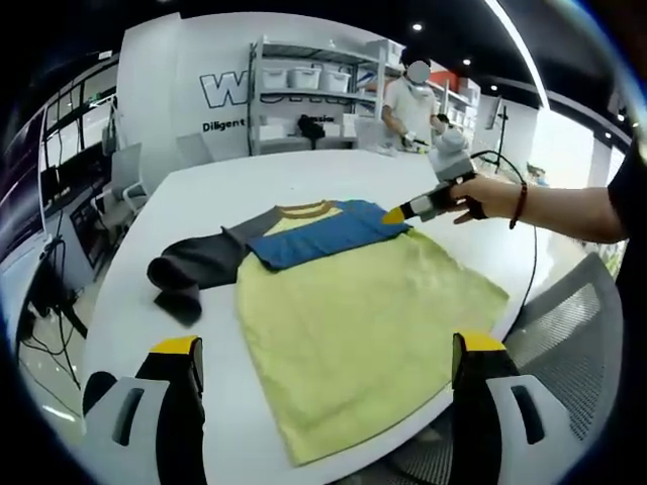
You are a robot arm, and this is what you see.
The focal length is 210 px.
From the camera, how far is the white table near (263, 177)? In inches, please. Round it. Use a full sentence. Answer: Along the camera's viewing axis, the white table near (263, 177) is 27 inches out.
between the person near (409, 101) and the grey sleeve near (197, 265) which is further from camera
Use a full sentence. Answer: Between the person near (409, 101) and the grey sleeve near (197, 265), the object deeper in the scene is the person.
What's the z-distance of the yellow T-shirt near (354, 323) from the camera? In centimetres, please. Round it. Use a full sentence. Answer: The distance from the camera to the yellow T-shirt near (354, 323) is 23 centimetres.
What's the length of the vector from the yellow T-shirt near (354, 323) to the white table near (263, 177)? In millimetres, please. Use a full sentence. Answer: Taking depth into account, the yellow T-shirt near (354, 323) and the white table near (263, 177) are 604 millimetres apart.
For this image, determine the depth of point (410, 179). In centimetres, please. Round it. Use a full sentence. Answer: The estimated depth of point (410, 179) from the camera is 77 centimetres.
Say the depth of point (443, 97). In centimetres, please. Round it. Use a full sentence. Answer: Point (443, 97) is at a depth of 271 centimetres.
